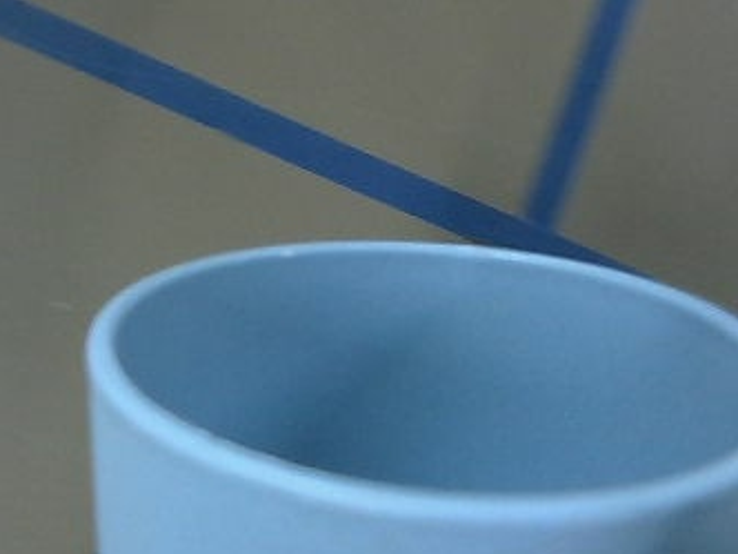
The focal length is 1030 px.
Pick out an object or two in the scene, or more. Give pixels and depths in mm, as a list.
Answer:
- pale lavender-blue cup (425,499): 108 mm

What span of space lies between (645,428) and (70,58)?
0.153 meters

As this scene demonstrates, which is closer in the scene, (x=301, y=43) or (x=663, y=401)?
(x=663, y=401)

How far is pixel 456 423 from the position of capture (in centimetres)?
16.7

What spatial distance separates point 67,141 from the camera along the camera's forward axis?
0.238m

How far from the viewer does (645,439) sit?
0.171 meters

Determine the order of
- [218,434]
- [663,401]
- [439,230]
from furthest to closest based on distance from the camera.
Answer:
[439,230], [663,401], [218,434]

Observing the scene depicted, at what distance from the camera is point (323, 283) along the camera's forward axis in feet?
0.533

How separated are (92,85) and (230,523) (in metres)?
0.158

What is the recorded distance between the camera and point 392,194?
10.07 inches

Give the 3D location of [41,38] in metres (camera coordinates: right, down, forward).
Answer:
(-0.077, -0.056, 0.236)

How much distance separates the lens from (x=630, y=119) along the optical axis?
0.270 m

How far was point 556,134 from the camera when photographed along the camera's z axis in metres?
0.266

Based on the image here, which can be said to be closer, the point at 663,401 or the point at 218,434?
the point at 218,434

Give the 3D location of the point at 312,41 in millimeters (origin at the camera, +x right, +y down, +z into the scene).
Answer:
(-14, -58, 251)

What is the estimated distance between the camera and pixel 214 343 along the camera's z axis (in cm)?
15.9

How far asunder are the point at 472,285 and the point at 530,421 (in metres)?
0.023
